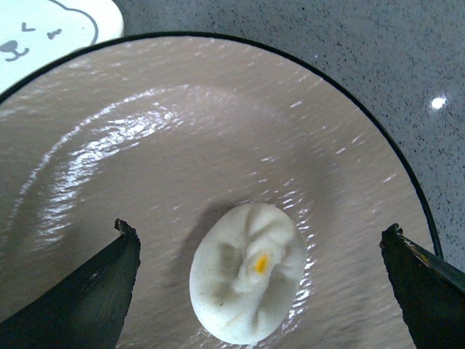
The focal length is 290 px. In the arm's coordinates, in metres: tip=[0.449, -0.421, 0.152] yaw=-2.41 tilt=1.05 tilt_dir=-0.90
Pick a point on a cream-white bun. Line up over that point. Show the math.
Cream-white bun: pixel (249, 261)
Going straight down, the gripper lands at: (246, 256)
Error right in the picture ≈ 0.001 m
Error up in the picture ≈ -0.001 m
Picture right, in the arm's axes = (cos(yaw), sin(yaw)) = (cos(-2.41), sin(-2.41)) = (-0.744, -0.668)
Picture up, in the arm's axes = (-sin(yaw), cos(yaw)) = (0.668, -0.744)
Move = error right * picture right + error up * picture up = 0.001 * (-0.744, -0.668) + (-0.001) * (0.668, -0.744) = (-0.001, 0.000) m
New position = tip + move = (0.449, -0.421) + (-0.001, 0.000) = (0.448, -0.421) m
Length of the move = sqrt((-0.001)^2 + 0.000^2) = 0.001 m
Lined up to begin with (within 0.02 m)? 0.001 < 0.02, so yes
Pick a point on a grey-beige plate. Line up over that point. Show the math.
Grey-beige plate: pixel (157, 132)
Going straight down, the gripper lands at: (246, 256)
Error right in the picture ≈ -0.047 m
Error up in the picture ≈ 0.065 m
Picture right, in the arm's axes = (cos(yaw), sin(yaw)) = (cos(-2.41), sin(-2.41)) = (-0.744, -0.668)
Picture up, in the arm's axes = (-sin(yaw), cos(yaw)) = (0.668, -0.744)
Move = error right * picture right + error up * picture up = -0.047 * (-0.744, -0.668) + 0.065 * (0.668, -0.744) = (0.078, -0.017) m
New position = tip + move = (0.449, -0.421) + (0.078, -0.017) = (0.527, -0.438) m
Length of the move = sqrt(0.078^2 + (-0.017)^2) = 0.080 m
Lined up to begin with (within 0.02 m)? 0.080 >= 0.02, so no
